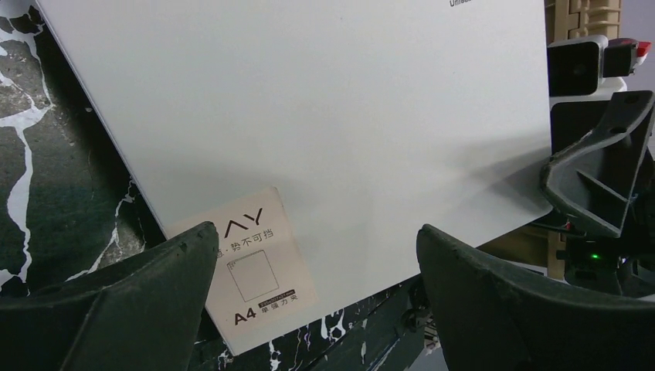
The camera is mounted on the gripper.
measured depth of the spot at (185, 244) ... 114 millimetres
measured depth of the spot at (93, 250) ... 152 millimetres
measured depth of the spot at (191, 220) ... 156 millimetres
